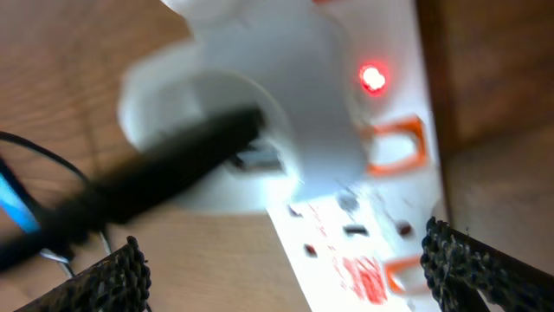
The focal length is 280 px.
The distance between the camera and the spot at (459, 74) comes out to 0.088m.
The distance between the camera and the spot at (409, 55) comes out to 0.076m.
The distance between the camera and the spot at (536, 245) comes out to 0.105m.
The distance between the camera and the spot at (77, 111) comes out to 0.187m.
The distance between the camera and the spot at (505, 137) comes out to 0.091m.
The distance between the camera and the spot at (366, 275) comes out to 0.112m.
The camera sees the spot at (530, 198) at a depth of 0.098m.
